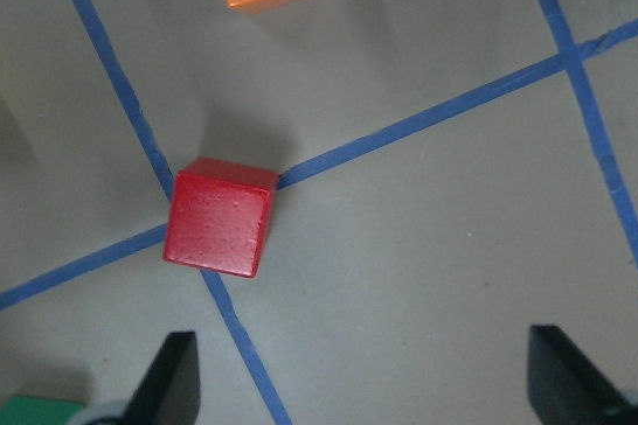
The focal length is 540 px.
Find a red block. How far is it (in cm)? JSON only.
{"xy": [221, 200], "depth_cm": 27.6}
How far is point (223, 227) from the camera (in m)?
0.28
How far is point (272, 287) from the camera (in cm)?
33.5
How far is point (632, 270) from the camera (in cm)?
32.9
